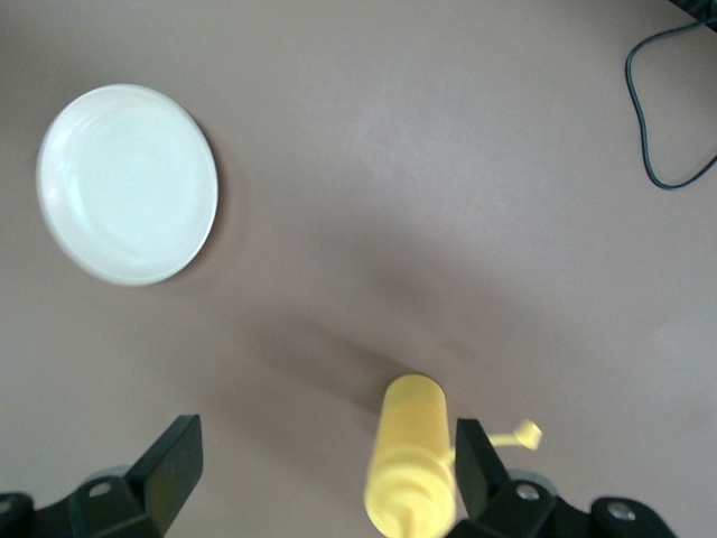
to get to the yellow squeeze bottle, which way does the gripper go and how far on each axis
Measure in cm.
4.4 centimetres to the right / 10.4 centimetres down / 11.3 centimetres forward

